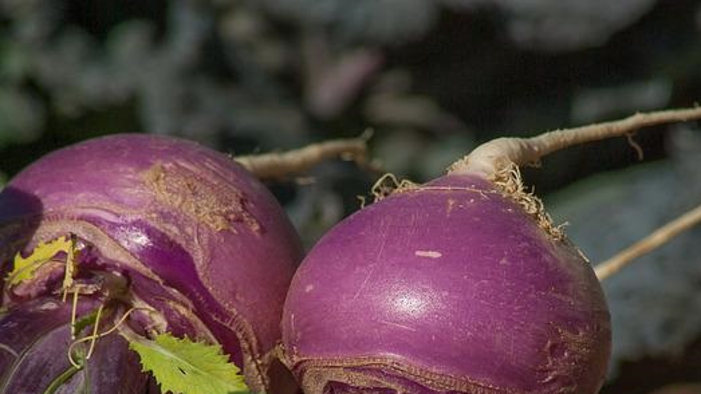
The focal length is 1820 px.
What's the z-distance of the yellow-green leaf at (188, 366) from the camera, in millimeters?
Estimated at 451 millimeters.
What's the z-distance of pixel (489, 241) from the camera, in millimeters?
Estimated at 465 millimeters.
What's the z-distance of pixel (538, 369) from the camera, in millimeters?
Estimated at 462 millimeters.
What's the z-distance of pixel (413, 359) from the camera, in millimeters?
Estimated at 457 millimeters.
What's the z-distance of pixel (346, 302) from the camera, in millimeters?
Estimated at 466 millimeters.
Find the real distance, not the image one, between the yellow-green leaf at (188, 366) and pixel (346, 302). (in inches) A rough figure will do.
Straight line: 2 inches.
